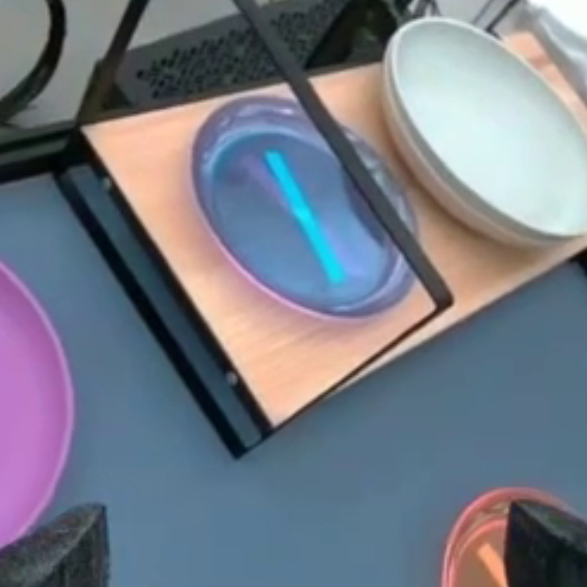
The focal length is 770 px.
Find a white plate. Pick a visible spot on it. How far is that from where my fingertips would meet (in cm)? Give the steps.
Where the fingertips would meet: at (322, 542), depth ≈ 11.0 cm
White plate: at (495, 129), depth ≈ 56.4 cm
Forward = object depth - fingertip depth = 56.4 - 11.0 = 45.4 cm
Right of the fingertips ≈ 17.0 cm
Down from the fingertips ≈ -22.4 cm
Straight-line distance = sqrt(forward^2 + right^2 + down^2) = sqrt(45.4^2 + 17.0^2 + (-22.4)^2) = 53.4 cm
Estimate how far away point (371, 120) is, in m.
0.52
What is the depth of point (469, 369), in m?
0.56
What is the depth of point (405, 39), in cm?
52.8
